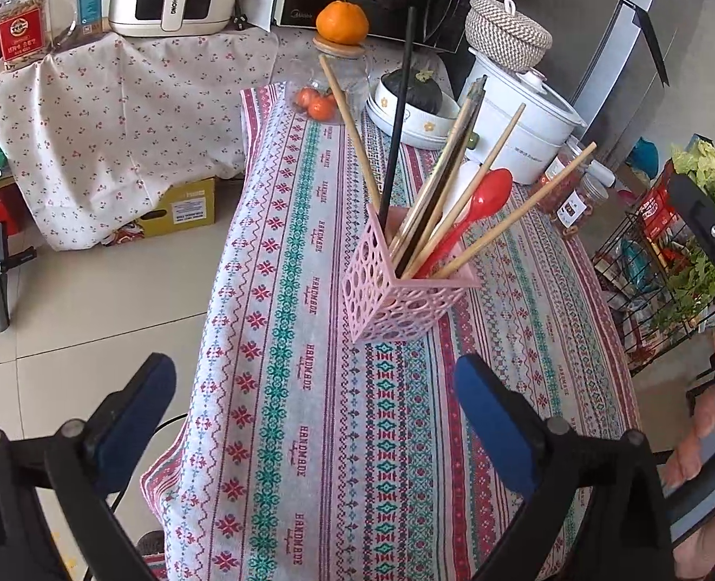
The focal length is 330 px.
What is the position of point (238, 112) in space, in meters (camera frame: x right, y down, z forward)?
(-0.225, -0.348, 0.554)

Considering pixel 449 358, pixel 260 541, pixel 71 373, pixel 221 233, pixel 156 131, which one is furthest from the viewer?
pixel 221 233

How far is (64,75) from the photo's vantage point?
0.282 m

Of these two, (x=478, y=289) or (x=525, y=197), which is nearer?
(x=478, y=289)

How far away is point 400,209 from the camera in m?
0.257

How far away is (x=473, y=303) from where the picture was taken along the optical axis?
36.1 cm

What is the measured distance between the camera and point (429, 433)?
0.263 meters

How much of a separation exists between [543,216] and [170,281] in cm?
72.0

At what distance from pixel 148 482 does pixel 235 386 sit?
0.380 ft

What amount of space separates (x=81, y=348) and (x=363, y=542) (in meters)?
0.567

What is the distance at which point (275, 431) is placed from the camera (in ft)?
0.745

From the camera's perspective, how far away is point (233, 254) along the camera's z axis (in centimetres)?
30.0

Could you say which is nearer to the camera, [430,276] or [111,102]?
[430,276]

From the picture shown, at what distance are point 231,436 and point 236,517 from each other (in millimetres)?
62

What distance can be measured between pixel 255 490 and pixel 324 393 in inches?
3.74

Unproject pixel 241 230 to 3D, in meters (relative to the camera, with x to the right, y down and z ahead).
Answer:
(-0.116, -0.060, 0.318)

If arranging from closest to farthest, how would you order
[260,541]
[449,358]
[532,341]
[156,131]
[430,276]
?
[260,541], [430,276], [449,358], [532,341], [156,131]

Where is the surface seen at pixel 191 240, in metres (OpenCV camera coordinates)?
(-0.351, -0.104, 0.642)

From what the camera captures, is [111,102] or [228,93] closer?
[111,102]

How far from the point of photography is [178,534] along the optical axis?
0.159 m

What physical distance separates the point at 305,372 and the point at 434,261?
135 millimetres

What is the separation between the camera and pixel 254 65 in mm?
485

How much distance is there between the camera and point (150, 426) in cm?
7.7
